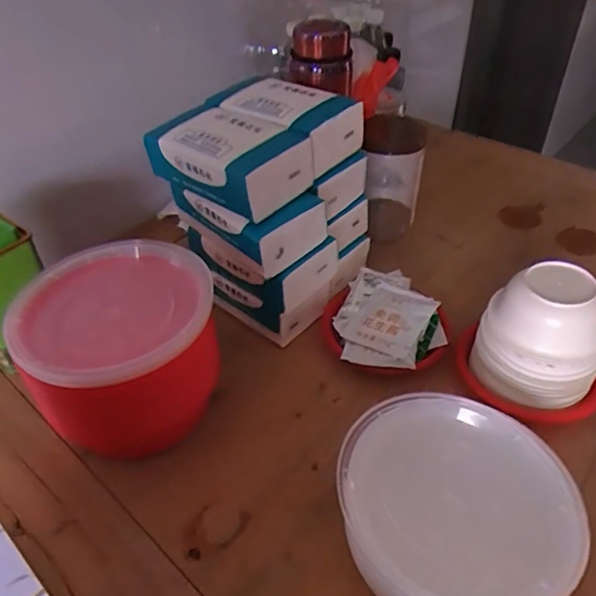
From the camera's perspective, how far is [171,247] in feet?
1.668

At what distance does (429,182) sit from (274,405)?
54.2cm

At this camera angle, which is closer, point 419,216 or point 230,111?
point 230,111

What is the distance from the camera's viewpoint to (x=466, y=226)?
2.683 ft

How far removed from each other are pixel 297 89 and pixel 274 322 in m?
0.266

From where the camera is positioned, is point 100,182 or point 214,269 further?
point 100,182

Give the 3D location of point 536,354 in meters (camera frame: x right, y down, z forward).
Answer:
(0.219, 0.052, 0.468)

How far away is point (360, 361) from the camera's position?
1.801ft

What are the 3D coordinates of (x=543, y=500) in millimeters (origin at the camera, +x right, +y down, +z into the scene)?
(181, 149, 377)

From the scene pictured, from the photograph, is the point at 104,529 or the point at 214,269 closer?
the point at 104,529

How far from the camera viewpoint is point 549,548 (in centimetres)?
35.3

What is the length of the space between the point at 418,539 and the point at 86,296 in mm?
355

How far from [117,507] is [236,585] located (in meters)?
0.133

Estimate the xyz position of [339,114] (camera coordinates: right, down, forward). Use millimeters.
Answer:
(43, -192, 530)

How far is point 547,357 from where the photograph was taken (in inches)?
18.25

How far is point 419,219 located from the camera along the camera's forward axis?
2.672 ft

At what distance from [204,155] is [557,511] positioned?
0.416m

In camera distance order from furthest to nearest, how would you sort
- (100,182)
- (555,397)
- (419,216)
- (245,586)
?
(419,216) > (100,182) > (555,397) > (245,586)

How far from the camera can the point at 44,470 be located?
487 mm

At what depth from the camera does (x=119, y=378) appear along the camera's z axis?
0.393 metres

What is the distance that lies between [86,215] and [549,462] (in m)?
0.675

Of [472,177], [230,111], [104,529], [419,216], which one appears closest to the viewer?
[104,529]

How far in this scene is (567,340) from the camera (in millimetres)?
450
